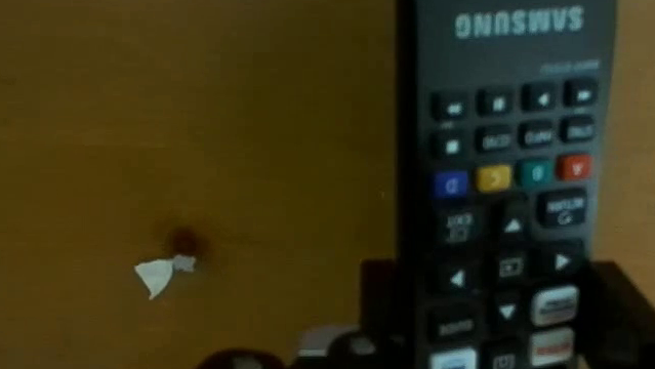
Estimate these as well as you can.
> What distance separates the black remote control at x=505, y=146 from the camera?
14 cm.
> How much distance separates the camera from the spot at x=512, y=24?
13 cm.
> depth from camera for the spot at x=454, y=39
13 cm.
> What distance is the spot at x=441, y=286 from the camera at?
15 cm.
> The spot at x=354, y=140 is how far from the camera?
18 cm.
